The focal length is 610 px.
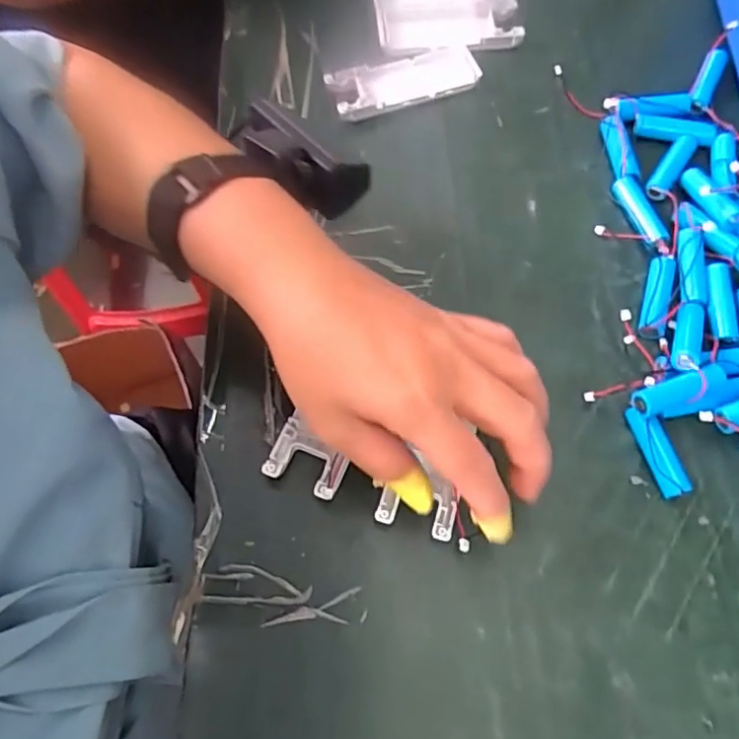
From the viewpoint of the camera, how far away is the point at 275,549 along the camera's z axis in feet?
1.03

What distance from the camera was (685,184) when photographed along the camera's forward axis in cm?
38.4

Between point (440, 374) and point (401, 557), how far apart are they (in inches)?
4.39

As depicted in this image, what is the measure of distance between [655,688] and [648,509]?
84mm

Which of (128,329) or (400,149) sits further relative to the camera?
(128,329)

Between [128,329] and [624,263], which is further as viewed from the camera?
[128,329]

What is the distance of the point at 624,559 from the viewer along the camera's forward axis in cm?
30.5

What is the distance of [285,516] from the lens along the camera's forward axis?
12.59 inches

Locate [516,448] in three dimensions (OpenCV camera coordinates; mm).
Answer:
(65, 35, 265)

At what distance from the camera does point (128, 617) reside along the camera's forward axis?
294 millimetres

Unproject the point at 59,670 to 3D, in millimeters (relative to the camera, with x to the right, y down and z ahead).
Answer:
(-130, 126, 258)

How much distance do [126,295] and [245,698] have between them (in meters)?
1.06

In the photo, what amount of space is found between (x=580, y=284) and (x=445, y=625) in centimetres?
21.1

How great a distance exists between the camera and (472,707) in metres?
0.28

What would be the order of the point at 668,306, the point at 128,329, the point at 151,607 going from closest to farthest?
1. the point at 151,607
2. the point at 668,306
3. the point at 128,329

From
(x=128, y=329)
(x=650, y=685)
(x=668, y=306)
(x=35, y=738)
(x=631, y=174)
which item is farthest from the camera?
(x=128, y=329)

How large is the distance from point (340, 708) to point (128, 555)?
4.95 inches

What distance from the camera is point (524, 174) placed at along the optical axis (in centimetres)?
40.4

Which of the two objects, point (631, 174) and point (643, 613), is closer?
point (643, 613)

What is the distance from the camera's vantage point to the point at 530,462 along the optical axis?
0.886ft

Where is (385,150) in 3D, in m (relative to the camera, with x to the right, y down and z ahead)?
(0.011, -0.150, 0.416)

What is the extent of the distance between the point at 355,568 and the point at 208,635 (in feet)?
0.25

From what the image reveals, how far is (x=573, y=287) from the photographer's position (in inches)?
14.41
